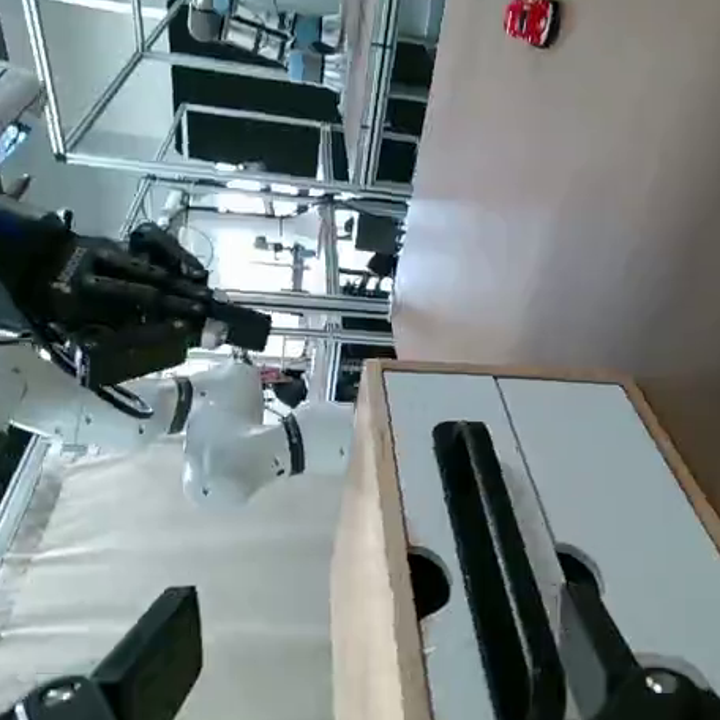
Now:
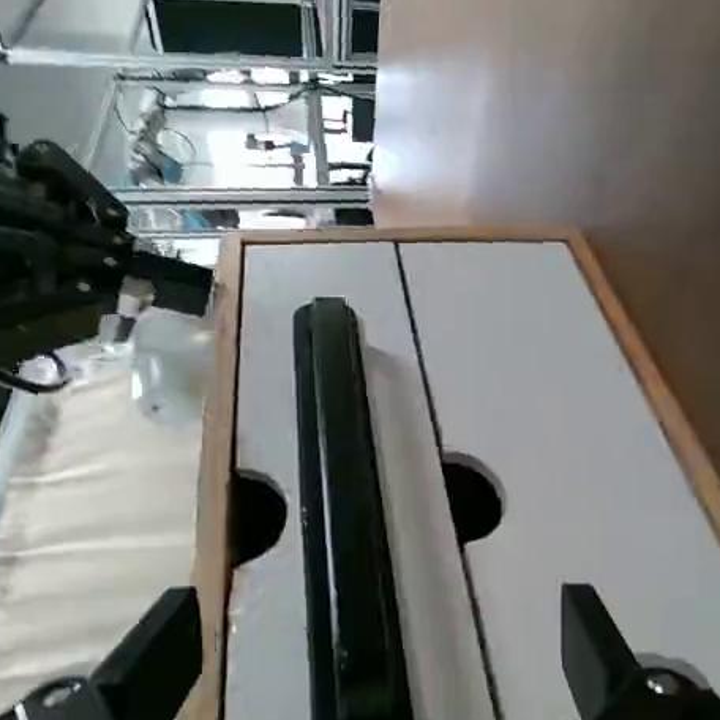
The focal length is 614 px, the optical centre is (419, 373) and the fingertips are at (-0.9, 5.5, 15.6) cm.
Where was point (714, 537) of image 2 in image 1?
out of view
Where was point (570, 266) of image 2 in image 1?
[627, 405]
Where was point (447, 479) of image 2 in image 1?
[559, 558]
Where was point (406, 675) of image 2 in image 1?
[563, 682]
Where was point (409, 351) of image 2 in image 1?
[519, 464]
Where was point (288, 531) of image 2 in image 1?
[454, 593]
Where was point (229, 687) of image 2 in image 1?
[434, 701]
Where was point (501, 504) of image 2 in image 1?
[597, 581]
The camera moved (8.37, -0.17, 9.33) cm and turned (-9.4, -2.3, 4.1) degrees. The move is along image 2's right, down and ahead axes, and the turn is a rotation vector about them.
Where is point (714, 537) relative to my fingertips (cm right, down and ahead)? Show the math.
Same point in image 1: out of view, so can't triangulate
Depth by eye ≈ 23.6 cm
Right of the camera ≈ 11.5 cm
Down from the camera ≈ 6.4 cm
From the fingertips = (right, down, depth) − fingertips = (11.5, 6.4, 23.6) − (-0.9, 5.5, 15.6) = (12.4, 0.9, 8.0) cm
Between the fingers? no
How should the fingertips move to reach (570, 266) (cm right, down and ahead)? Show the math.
Same point in image 1: (627, 405)
Lens distortion: small
Corrected for the turn = (627, 405) rotated by (9.4, 2.3, -4.1) degrees = (655, 288)
Shift in x = 655 − 570 = 85 px
Pixels from centre = 655 − 419 = 236 px
Depth = (focal length × move right − pixels from centre × move ahead) ÷ shift = (614 × 8.37 − 236 × 9.33) ÷ 85 = (5139.18 − 2201.88) ÷ 85 = 2937.3 ÷ 85 = 34.6 cm
Right of the camera = (x − centre x) × depth ÷ focal length = (570 − 419) × 34.6 ÷ 614 = 8.5 cm
Down from the camera = (y − centre y) × depth ÷ focal length = (266 − 373) × 34.6 ÷ 614 = -6.0 cm
From the fingertips = (right, down, depth) − fingertips = (8.5, -6.0, 34.6) − (-0.9, 5.5, 15.6) = (9.4, -11.5, 19.0) cm
Between the fingers? no
